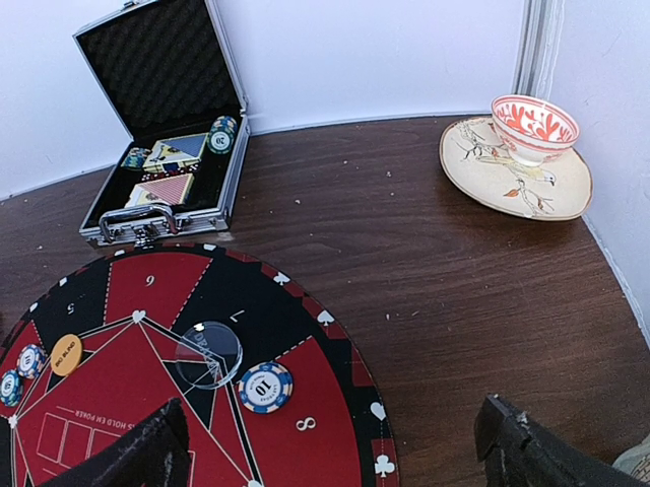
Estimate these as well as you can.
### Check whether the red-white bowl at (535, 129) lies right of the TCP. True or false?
True.

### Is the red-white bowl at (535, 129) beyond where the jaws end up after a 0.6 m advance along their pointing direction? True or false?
False.

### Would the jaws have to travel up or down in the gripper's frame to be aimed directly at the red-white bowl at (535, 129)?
Up.

